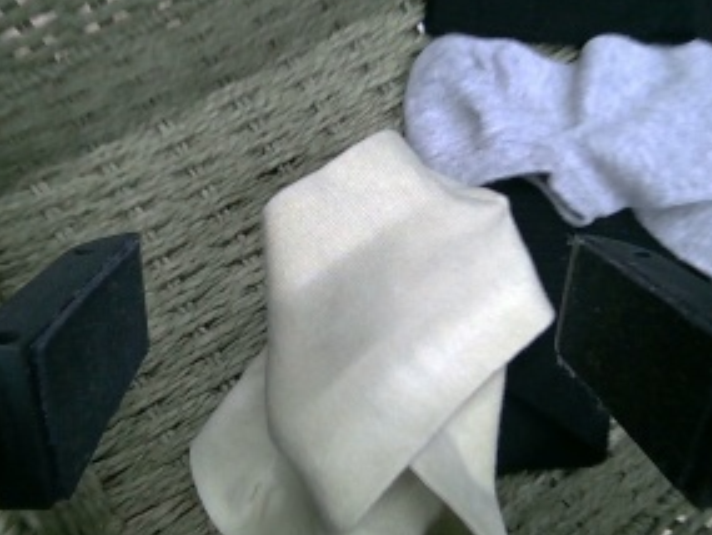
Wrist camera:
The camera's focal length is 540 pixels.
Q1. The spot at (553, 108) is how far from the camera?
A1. ~20.8 cm

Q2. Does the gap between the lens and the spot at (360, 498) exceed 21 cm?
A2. no

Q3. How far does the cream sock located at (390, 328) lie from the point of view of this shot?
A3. ~15.3 cm

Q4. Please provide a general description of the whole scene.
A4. A folded cream fabric item, which resembles a sock, lies between two black gripper jaws on a woven, greyish-green surface. A bunched light grey fabric item is at the upper right, and dark fabric lies beneath and beside the pale items.

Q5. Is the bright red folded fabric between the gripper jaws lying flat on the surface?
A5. The folded fabric is cream, not red.

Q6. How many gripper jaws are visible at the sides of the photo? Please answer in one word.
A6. Two

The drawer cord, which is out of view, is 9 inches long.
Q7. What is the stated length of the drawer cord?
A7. The drawer cord is stated to be 9 inches long.

